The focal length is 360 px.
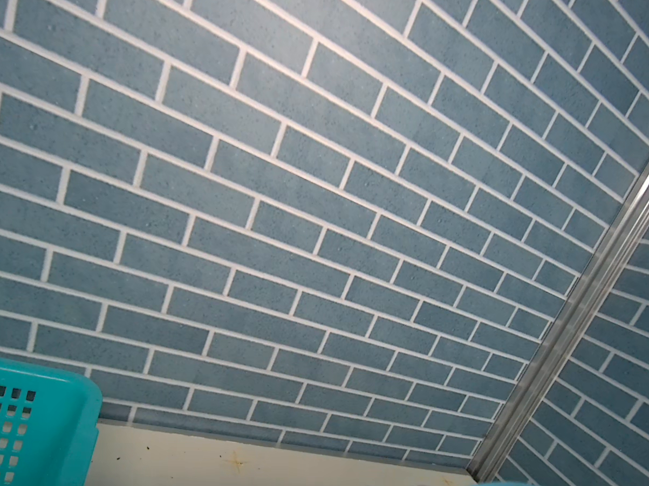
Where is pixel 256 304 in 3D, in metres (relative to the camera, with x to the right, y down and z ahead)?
(-0.089, 0.076, 0.452)

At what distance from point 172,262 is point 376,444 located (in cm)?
44.0

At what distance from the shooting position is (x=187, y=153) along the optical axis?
1.268 feet

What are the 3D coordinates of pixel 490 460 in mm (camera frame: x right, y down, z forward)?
(312, 386, 668)

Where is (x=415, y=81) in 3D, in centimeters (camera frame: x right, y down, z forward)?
(10.2, -17.1, 46.2)

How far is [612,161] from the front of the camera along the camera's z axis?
24.14 inches

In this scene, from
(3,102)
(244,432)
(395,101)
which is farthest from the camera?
(244,432)

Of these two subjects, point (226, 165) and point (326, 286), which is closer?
point (226, 165)

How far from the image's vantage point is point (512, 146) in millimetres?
538

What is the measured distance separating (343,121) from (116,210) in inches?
10.52

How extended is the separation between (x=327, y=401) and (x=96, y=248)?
1.213ft

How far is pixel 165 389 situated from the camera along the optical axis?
0.434 metres

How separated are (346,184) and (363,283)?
12.9cm

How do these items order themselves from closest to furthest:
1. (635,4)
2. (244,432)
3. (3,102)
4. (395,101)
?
(3,102)
(395,101)
(244,432)
(635,4)

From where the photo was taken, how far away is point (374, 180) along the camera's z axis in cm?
47.3

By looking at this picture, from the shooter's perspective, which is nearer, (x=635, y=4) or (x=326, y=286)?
(x=326, y=286)

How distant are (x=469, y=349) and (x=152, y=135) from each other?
1.797 feet

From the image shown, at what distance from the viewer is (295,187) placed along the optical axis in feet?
1.434

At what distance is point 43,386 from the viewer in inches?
10.69

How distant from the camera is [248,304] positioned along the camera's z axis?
44.9 centimetres

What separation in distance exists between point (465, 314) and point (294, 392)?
0.293m

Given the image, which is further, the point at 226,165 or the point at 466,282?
the point at 466,282

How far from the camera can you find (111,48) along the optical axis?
34.5 centimetres
